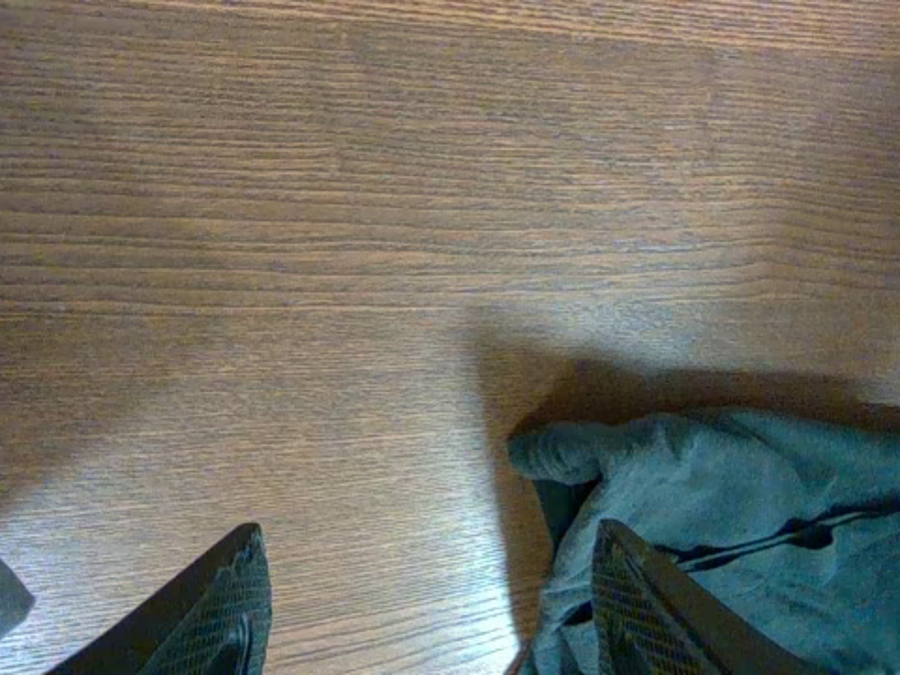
Which way is the dark fabric at (889,591) from the fingertips, left or right, and how far, in cm? About 23.9 cm to the right.
Teleop check: in the wrist view, should I jog up or down to line up with the dark fabric at (889,591), and how far, in cm? Go 18.7 cm down.
What's the z-distance of the dark fabric at (889,591) from the camera, in cm? I'd estimate 31.7 cm.
